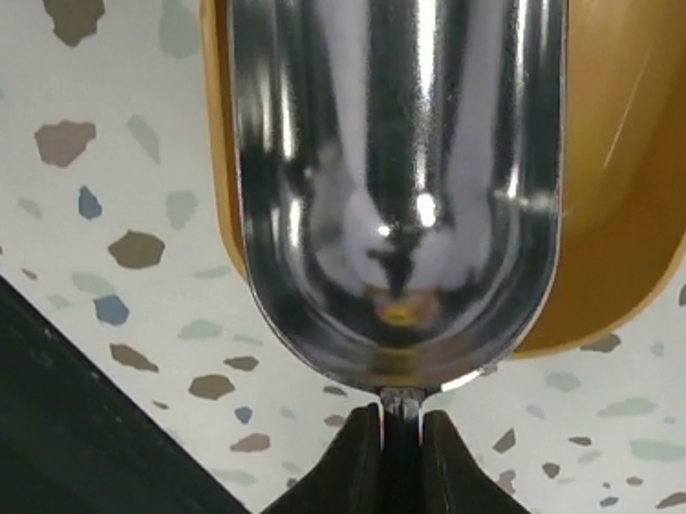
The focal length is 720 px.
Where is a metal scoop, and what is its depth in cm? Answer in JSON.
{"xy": [397, 10], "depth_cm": 11.3}
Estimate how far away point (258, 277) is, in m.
0.13
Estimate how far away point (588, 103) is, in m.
0.17
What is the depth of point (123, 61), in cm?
17.7
